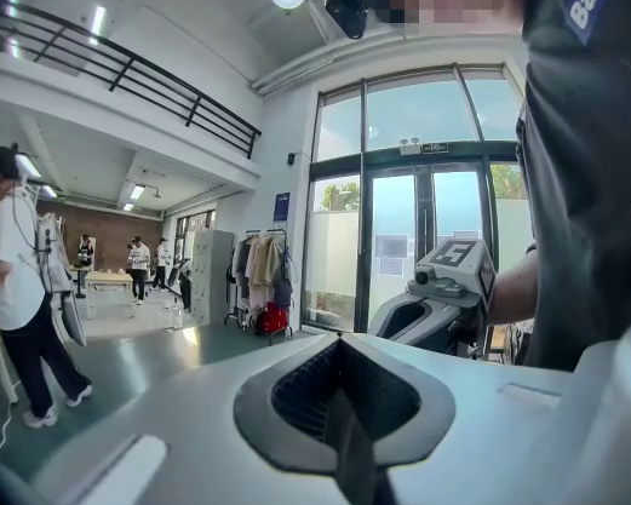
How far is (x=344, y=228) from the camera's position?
2.73m

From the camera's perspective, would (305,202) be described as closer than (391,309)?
No

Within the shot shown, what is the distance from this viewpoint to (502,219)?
155.3 centimetres

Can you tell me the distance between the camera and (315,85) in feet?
9.41

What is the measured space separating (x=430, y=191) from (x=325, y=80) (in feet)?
9.77

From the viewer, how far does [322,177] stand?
116.87 inches

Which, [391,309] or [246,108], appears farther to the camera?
[246,108]

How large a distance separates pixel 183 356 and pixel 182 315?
2142 millimetres

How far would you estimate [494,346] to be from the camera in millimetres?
1507

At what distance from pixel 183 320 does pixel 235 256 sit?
1.89 metres

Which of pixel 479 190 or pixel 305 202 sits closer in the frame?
pixel 479 190

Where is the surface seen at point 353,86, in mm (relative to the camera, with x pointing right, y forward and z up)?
(630, 2722, 3204)

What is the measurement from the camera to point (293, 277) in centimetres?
252.3

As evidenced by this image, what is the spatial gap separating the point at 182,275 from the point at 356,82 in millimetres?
5704

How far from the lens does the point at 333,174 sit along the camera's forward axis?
2858 millimetres

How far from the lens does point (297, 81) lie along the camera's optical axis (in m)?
2.94

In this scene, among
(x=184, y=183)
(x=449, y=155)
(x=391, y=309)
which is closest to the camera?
(x=391, y=309)

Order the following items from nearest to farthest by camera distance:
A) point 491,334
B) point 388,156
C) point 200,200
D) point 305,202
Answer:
point 491,334, point 388,156, point 305,202, point 200,200

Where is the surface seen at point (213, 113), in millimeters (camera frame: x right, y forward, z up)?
(-1842, 2554, 2387)

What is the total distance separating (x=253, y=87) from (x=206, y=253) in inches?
145.06

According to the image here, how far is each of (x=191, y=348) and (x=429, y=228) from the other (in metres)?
3.39

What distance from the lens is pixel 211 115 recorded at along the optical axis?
2.56 metres

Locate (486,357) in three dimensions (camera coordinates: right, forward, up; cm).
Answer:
(203.2, 149.2, -133.1)
